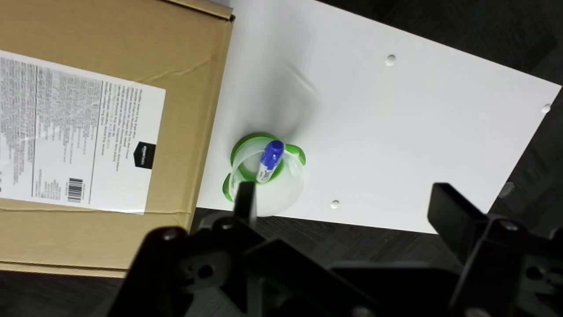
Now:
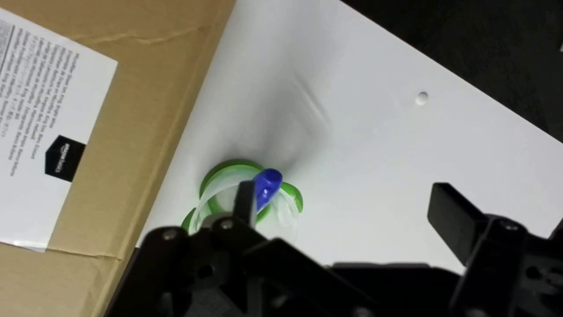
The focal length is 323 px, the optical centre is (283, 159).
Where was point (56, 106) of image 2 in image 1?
[134, 124]
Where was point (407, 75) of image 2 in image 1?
[374, 44]
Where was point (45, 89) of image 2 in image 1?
[126, 115]
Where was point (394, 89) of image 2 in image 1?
[365, 57]
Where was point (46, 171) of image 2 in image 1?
[136, 165]
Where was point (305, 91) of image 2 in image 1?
[294, 73]
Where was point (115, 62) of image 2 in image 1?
[164, 90]
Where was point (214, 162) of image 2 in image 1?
[237, 138]
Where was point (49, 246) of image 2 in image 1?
[145, 210]
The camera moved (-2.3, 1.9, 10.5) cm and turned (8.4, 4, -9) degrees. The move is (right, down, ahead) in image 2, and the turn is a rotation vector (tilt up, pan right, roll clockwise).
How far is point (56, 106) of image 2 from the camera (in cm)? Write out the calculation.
Match in image 1: (134, 124)
Lens distortion: small
Corrected for the turn = (134, 124) rotated by (-8.4, -4, 9) degrees = (111, 146)
Disparity in x = 111 − 56 = 55 px
Pixels from centre = 111 − 283 = -172 px
Depth = (focal length × move right − pixels from centre × move ahead) / disparity = (323 × (-2.3) − (-172) × 10.5) / 55 = (-742.9 − (-1806)) / 55 = 1063.1 / 55 = 19.3 cm
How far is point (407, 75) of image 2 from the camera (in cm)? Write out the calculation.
Match in image 1: (374, 44)
Lens distortion: small
Corrected for the turn = (374, 44) rotated by (-8.4, -4, 9) degrees = (360, 109)
Disparity in x = 360 − 407 = -47 px
Pixels from centre = 360 − 283 = 77 px
Depth = (focal length × move right − pixels from centre × move ahead) / disparity = (323 × (-2.3) − 77 × 10.5) / (-47) = (-742.9 − 808.5) / (-47) = -1551.4 / (-47) = 33.0 cm
